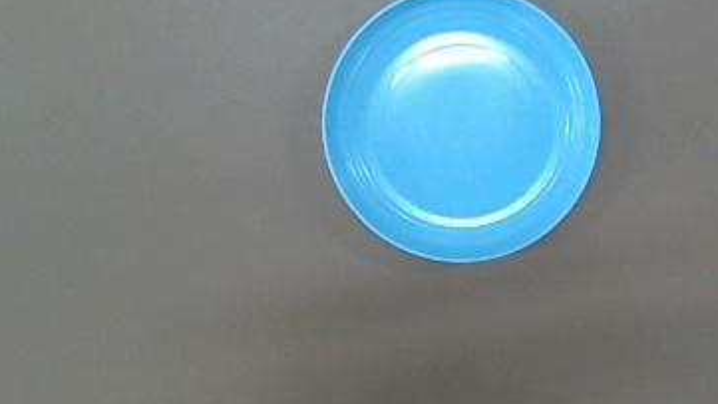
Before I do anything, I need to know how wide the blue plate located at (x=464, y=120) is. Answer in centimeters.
About 19.5cm.
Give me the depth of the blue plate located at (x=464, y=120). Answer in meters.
About 0.566m.
